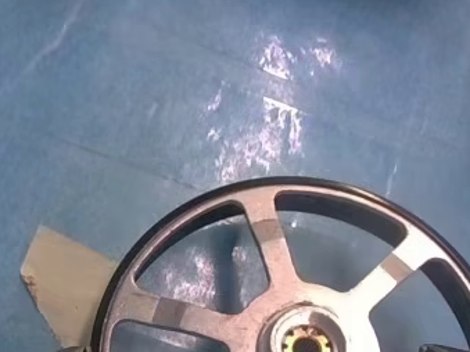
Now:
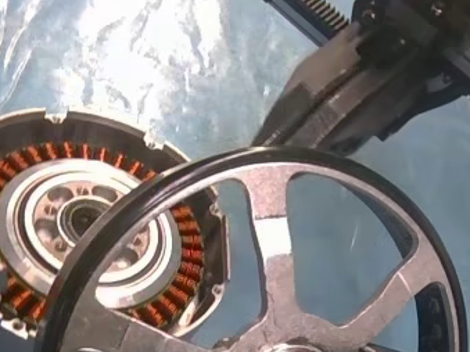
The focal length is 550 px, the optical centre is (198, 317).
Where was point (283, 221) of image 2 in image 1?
moved
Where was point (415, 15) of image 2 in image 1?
out of view
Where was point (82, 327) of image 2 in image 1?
moved
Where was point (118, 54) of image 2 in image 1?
out of view
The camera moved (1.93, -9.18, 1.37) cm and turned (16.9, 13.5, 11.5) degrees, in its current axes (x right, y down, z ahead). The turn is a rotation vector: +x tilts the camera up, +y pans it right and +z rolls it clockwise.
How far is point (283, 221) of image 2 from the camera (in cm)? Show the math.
In image 1: it moved, so can't triangulate
Estimated depth ≈ 9.6 cm
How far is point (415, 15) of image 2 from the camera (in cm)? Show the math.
In image 1: out of view, so can't triangulate
Estimated depth ≈ 17.1 cm
